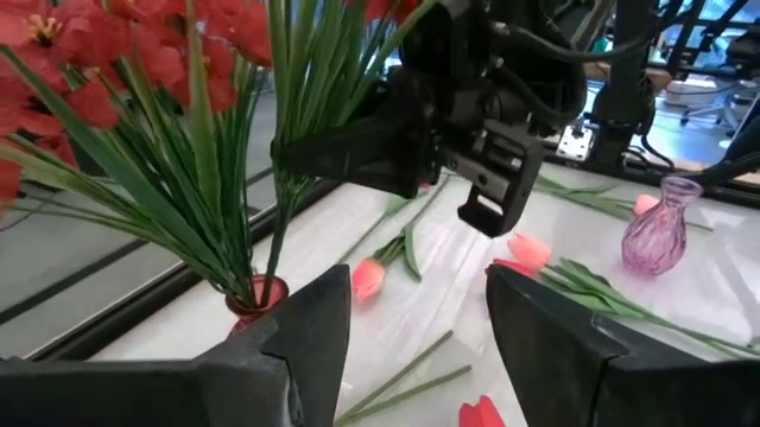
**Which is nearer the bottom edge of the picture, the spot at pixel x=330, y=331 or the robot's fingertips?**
The spot at pixel x=330, y=331 is nearer the bottom of the picture than the robot's fingertips.

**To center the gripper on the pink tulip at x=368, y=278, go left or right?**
Left, I think.

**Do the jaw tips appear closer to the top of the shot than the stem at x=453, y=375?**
Yes.

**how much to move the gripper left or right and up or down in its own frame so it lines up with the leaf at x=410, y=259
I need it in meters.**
In the end effector's frame, pointing the fingers straight at the leaf at x=410, y=259 calls for a shift of 0.018 meters right and 0.138 meters down.

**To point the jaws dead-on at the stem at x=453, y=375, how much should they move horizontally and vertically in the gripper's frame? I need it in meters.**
The alignment correction needed for the stem at x=453, y=375 in the gripper frame is 0.046 meters right and 0.176 meters down.

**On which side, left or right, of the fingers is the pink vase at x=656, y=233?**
Confirmed: right.

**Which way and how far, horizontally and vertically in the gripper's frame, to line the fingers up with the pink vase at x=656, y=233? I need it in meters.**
The sideways and vertical offset from the gripper's axis to the pink vase at x=656, y=233 is 0.288 meters right and 0.104 meters down.

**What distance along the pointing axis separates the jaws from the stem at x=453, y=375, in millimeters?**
About 157 millimeters along the axis.

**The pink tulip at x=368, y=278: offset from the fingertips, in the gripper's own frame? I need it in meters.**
You'd move 0.026 meters left, 0.129 meters down and 0.236 meters forward.

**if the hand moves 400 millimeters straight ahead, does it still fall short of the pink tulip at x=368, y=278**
no

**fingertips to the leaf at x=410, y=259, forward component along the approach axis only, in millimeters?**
It's 297 millimeters.

